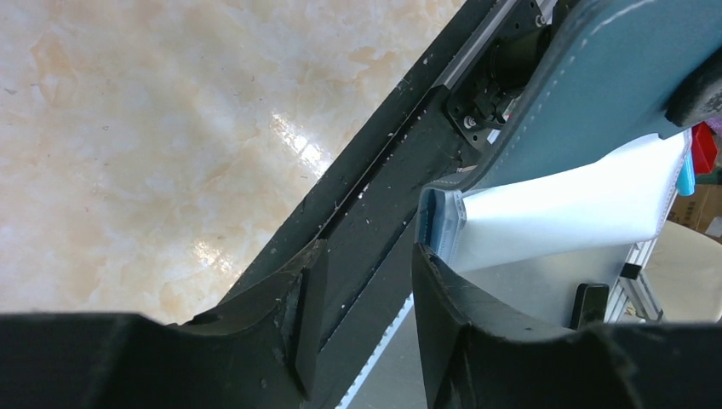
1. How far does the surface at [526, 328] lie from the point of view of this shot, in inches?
approximately 2.6 inches
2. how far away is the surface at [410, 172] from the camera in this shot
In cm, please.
approximately 36.8 centimetres
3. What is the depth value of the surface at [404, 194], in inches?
approximately 14.4 inches
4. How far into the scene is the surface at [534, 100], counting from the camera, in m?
approximately 0.061 metres
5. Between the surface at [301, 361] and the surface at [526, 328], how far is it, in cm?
approximately 5.5 centimetres
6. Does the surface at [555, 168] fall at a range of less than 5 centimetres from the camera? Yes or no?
no
